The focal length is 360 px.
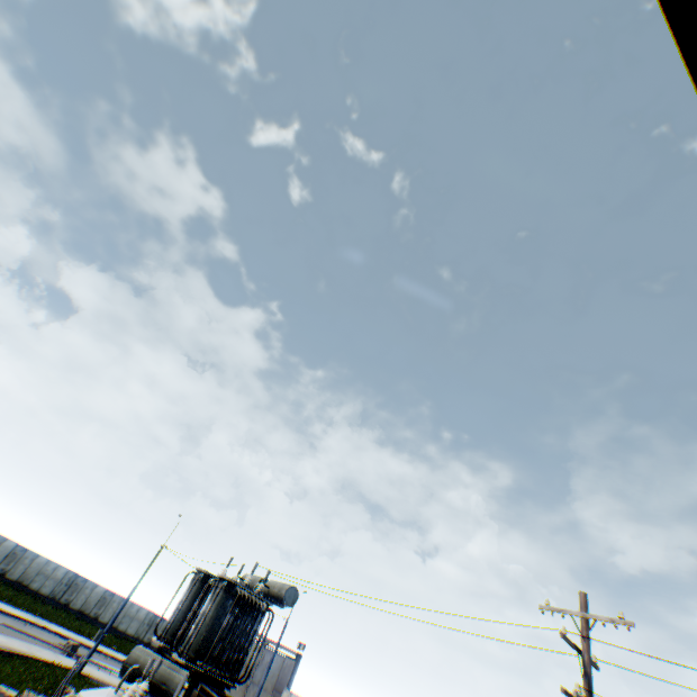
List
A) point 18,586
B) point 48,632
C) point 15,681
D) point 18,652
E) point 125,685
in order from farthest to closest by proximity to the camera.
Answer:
point 18,586, point 48,632, point 125,685, point 18,652, point 15,681

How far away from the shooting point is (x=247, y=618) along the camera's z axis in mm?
14465

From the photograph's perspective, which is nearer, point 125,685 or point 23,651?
point 23,651

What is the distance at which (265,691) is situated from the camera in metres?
32.6

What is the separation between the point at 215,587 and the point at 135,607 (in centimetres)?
4260

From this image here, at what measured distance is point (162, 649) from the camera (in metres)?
14.5

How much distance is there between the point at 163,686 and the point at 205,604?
4110 mm

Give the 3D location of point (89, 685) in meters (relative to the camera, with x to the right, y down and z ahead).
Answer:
(-14.87, 19.39, 20.34)

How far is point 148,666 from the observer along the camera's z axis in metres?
9.22

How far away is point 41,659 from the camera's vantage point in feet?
69.9

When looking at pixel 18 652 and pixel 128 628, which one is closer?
pixel 18 652

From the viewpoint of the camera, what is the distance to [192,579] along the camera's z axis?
16131mm

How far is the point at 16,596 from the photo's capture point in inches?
1293

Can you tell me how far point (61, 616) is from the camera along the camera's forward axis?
3527 cm

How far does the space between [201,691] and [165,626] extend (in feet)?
15.1

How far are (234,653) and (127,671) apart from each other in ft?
15.4

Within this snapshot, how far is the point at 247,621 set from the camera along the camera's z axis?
1444cm

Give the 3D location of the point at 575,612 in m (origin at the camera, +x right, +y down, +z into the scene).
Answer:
(6.38, 7.50, 10.09)

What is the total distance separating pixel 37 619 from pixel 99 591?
14.3m

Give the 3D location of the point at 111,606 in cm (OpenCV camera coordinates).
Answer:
(-2835, 3108, 4259)

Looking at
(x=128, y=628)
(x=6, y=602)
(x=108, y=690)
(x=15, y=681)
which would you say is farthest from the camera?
(x=128, y=628)

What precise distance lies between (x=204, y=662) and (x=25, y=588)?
41.9 meters
